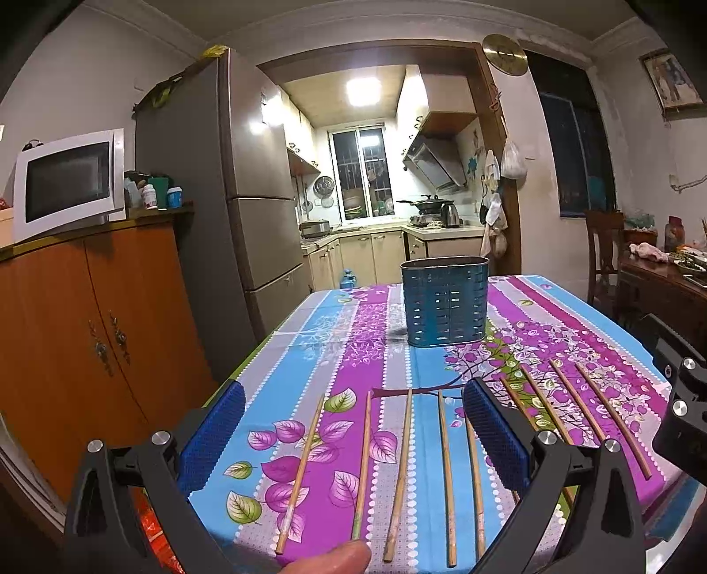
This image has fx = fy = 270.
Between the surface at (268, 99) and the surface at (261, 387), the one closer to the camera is the surface at (261, 387).
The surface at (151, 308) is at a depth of 703 millimeters.
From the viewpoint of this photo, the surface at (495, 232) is 1499 millimeters away.
